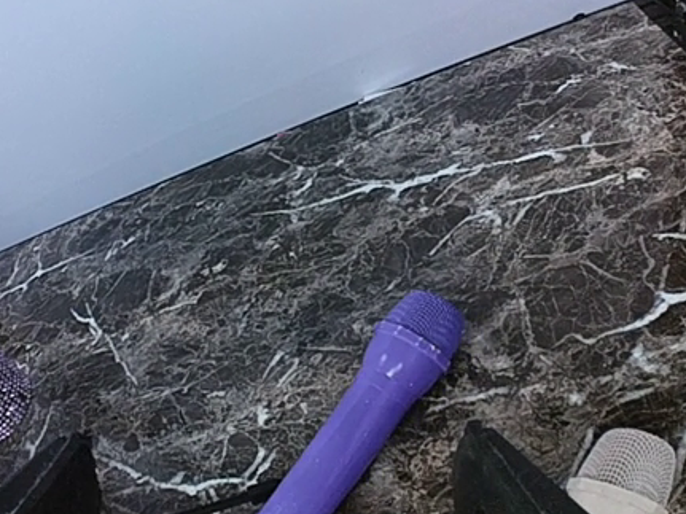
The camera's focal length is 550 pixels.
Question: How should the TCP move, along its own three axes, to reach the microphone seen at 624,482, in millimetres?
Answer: Right by 140 mm, down by 93 mm and forward by 37 mm.

